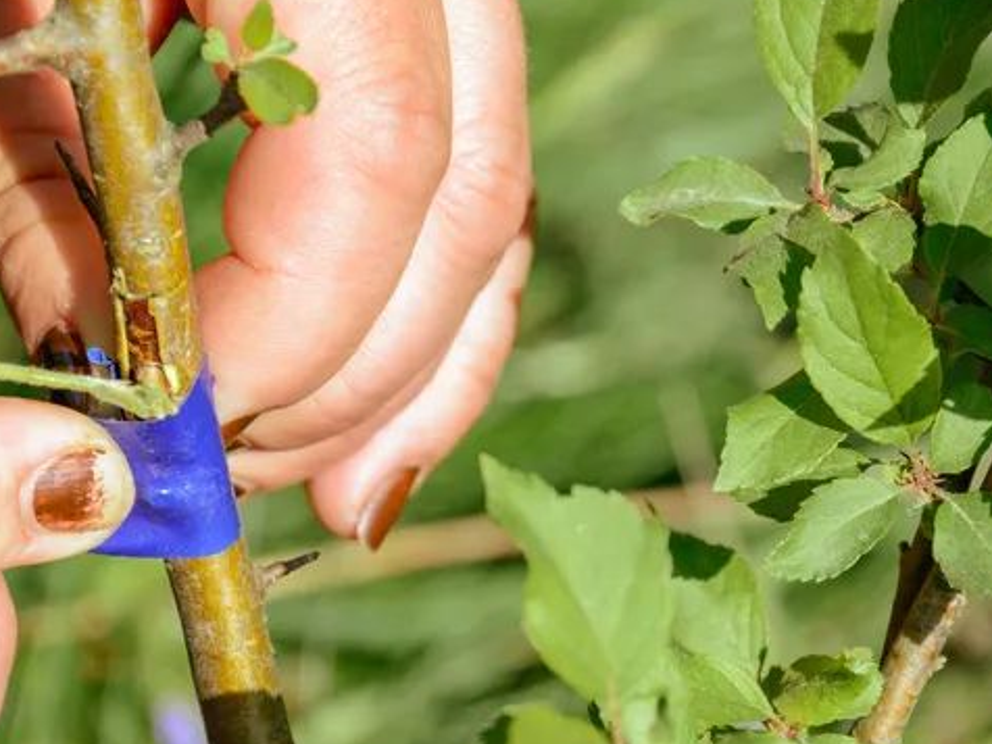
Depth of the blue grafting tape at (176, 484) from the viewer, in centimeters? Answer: 34.7 centimeters.
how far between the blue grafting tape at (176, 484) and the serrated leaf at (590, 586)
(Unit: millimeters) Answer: approx 86 millimeters
